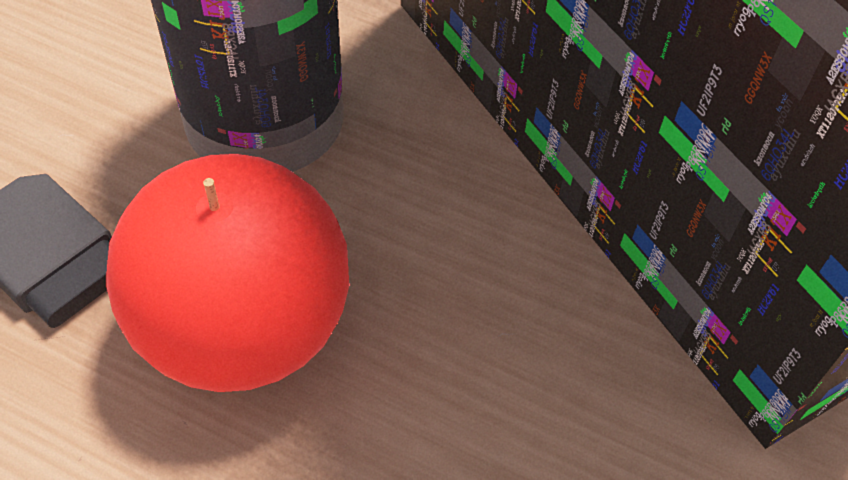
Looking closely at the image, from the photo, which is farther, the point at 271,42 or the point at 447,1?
the point at 447,1

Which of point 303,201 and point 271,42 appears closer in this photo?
point 303,201

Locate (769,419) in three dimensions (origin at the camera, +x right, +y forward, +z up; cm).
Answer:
(9.5, 26.9, -4.9)

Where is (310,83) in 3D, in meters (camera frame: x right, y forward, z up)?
(-0.035, 0.303, 0.048)

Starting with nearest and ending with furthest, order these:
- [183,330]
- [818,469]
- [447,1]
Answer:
[183,330] → [818,469] → [447,1]

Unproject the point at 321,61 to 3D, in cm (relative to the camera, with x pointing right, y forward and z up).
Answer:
(-3.2, 30.1, 5.5)

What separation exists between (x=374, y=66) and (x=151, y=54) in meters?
0.082

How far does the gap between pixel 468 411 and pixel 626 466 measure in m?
0.047

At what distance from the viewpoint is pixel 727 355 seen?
0.900 feet

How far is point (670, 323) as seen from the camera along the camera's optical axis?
295 mm

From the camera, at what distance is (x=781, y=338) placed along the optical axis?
0.249m

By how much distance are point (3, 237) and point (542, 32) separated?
0.175 meters

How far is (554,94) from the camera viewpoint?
0.984 feet

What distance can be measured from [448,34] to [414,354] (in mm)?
123

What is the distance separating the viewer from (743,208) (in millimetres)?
240

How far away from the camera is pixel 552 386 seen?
11.31 inches

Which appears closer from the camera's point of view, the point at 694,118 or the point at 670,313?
the point at 694,118

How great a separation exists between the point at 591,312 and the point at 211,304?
0.121 metres

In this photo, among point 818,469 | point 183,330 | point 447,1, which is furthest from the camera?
point 447,1

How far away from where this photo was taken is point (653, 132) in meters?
0.261

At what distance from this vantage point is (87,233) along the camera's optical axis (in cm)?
30.0

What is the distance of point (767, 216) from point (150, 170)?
19.9cm

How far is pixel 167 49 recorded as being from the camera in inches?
11.64
